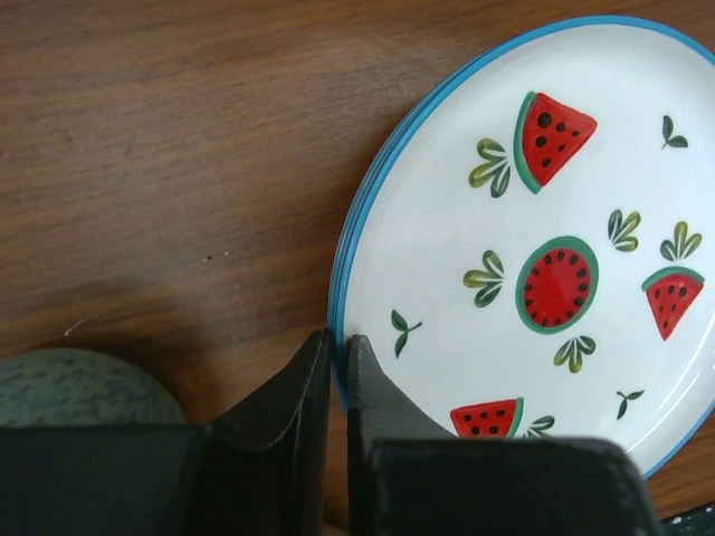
closest to lens, the spot at [476, 79] or the spot at [677, 283] = spot at [476, 79]
depth of the spot at [690, 140] (cm) = 17
direct distance the spot at [288, 45]–the spot at [6, 185] (cm) = 13
straight-line distance the spot at [677, 283] to the spot at [308, 212] (cm) = 17
depth at the spot at [308, 212] (cm) = 20
sensor-to-spot at [6, 185] distance (cm) = 18
